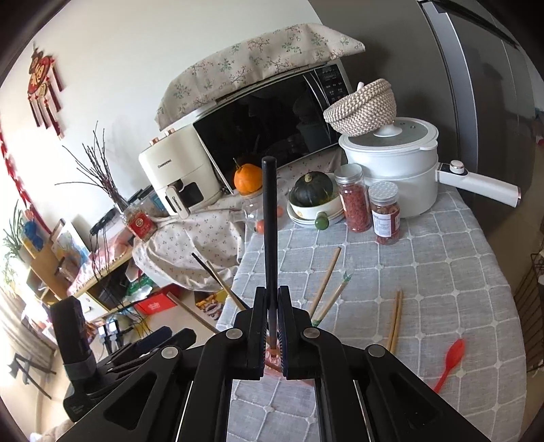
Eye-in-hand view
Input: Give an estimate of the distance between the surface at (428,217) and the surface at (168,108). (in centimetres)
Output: approximately 66.1 centimetres
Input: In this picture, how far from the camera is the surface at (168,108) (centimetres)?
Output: approximately 39.4 centimetres
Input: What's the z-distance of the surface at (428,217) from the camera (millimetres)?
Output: approximately 372 millimetres
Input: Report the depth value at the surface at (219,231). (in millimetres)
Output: approximately 670 millimetres
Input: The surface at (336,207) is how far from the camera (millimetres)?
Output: approximately 450 millimetres
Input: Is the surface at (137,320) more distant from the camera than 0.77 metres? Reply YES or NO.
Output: YES
